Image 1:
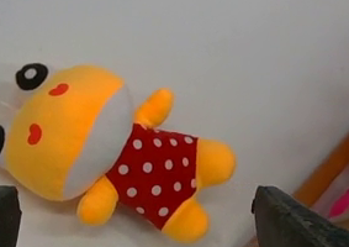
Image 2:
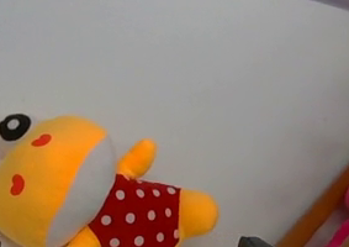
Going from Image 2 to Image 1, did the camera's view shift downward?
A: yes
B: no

A: yes

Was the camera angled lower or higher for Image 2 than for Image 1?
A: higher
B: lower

A: higher

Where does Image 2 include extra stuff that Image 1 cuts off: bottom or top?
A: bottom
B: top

B: top

